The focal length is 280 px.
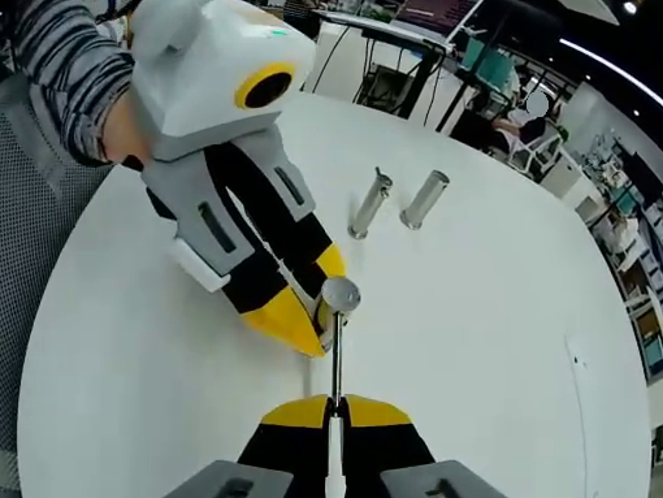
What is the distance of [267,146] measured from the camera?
0.482 ft

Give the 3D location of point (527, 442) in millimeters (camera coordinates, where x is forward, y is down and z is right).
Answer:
(157, 171, 186)

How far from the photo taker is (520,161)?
76.23 inches

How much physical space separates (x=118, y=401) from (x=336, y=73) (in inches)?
79.79

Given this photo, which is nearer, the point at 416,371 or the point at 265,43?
the point at 265,43

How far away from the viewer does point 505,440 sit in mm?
157

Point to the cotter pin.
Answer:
(337, 354)

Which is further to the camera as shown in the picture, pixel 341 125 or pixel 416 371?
pixel 341 125

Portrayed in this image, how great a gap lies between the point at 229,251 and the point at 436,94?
83.17 inches

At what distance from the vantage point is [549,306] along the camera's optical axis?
0.283m

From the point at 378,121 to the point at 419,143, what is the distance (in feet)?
0.259

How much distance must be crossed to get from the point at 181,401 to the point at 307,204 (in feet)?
0.452

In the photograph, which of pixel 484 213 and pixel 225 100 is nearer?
pixel 225 100

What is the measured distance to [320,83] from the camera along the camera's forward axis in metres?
1.713

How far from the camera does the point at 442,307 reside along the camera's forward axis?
0.224 metres

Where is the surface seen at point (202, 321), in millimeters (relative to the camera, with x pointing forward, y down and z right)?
(159, 46, -83)

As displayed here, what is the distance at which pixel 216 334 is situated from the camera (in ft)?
0.515

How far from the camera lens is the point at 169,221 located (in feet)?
0.653
